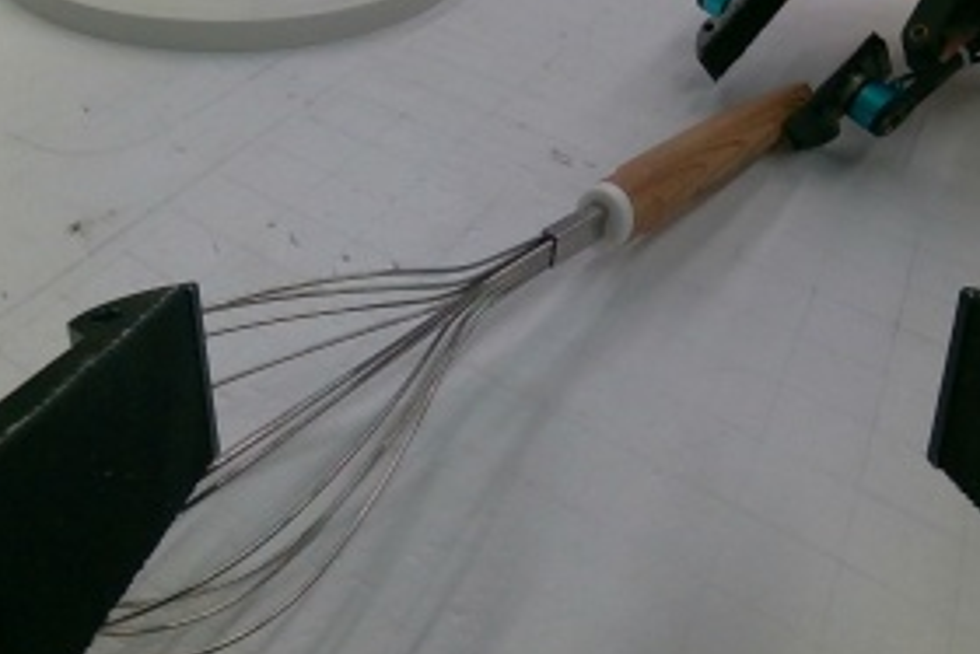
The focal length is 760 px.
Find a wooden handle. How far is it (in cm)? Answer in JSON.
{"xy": [680, 169], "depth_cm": 22.9}
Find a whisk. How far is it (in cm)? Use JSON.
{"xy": [320, 456], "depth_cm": 16.9}
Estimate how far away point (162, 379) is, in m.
0.082
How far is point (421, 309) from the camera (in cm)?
20.2
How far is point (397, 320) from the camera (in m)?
0.199
